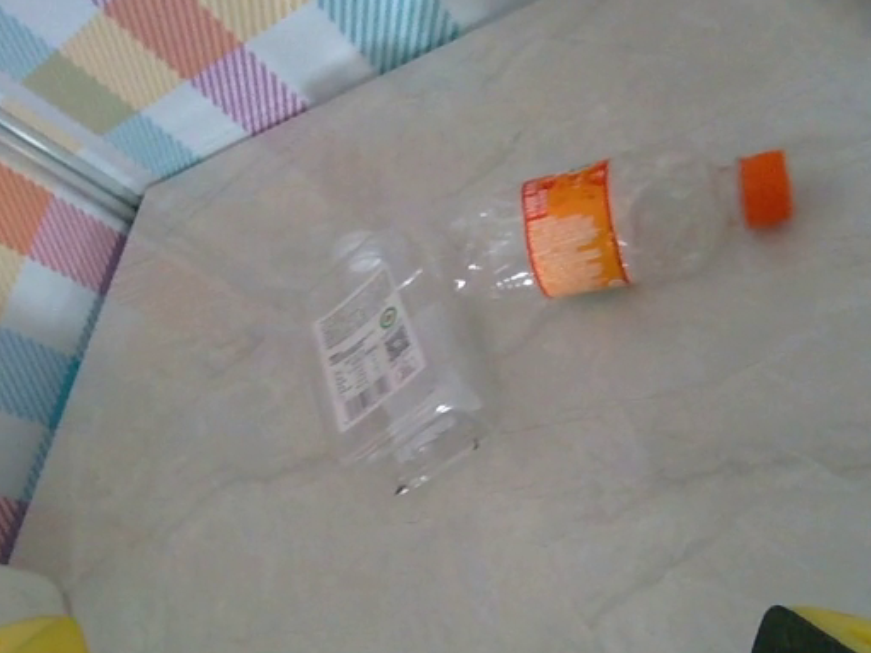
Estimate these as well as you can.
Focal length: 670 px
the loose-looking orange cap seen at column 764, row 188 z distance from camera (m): 0.278
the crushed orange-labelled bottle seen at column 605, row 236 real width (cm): 5.7
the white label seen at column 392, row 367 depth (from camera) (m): 0.345
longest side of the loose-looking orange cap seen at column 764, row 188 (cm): 3.3
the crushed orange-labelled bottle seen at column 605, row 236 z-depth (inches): 11.8
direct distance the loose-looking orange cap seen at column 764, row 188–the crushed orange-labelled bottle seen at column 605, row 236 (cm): 6.6
